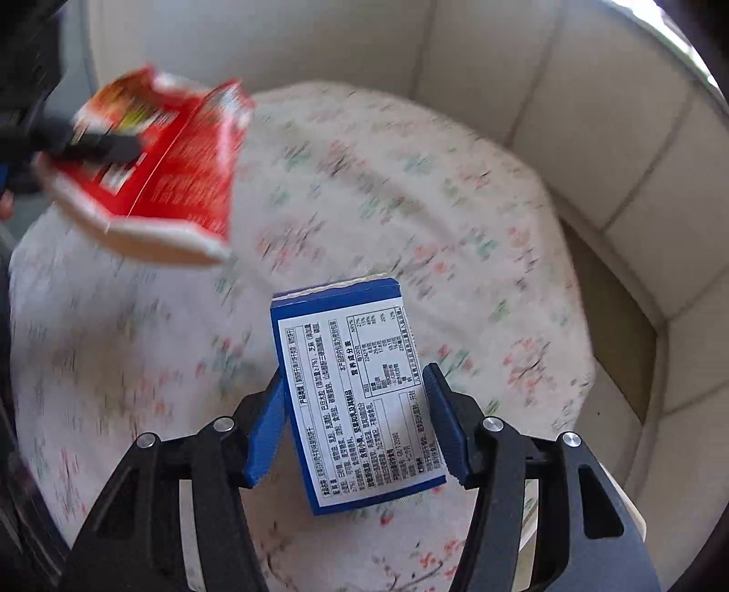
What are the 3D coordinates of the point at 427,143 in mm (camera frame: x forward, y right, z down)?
(277, 78, -179)

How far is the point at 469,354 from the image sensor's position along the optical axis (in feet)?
0.539

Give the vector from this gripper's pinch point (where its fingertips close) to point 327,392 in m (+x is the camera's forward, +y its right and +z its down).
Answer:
(-0.027, -0.013, -0.002)

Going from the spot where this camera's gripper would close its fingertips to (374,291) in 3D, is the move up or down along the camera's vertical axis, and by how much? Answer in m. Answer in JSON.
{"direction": "up", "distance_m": 0.041}

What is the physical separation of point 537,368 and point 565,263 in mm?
223

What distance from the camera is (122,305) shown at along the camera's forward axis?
0.497 feet

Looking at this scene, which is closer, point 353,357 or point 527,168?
point 353,357

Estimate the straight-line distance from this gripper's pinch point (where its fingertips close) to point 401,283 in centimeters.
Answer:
7.9

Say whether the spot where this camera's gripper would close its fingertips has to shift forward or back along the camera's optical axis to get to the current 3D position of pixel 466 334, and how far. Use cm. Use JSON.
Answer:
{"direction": "forward", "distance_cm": 4.2}

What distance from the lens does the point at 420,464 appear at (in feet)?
0.307

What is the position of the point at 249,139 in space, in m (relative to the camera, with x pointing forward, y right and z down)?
(0.261, -0.123, -0.182)

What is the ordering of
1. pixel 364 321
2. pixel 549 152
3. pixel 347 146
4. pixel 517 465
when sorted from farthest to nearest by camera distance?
pixel 549 152 → pixel 347 146 → pixel 364 321 → pixel 517 465

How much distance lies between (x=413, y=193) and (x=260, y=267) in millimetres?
145

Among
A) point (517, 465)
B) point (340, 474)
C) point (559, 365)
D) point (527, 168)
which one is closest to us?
point (517, 465)

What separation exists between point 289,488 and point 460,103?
1018 mm

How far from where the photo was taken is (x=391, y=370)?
107 millimetres

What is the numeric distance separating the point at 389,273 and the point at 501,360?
0.096 m

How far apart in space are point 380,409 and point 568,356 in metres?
0.175

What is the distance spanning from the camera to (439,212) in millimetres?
226

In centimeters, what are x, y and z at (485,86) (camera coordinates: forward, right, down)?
(59.8, 38.3, -65.0)

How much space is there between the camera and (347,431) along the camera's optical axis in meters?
0.097

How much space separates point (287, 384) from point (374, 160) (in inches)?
8.90

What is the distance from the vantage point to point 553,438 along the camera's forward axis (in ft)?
0.456

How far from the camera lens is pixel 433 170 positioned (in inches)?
9.96

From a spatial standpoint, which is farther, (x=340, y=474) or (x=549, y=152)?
(x=549, y=152)

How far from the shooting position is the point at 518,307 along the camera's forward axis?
186 mm

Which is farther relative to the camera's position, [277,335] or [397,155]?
[397,155]
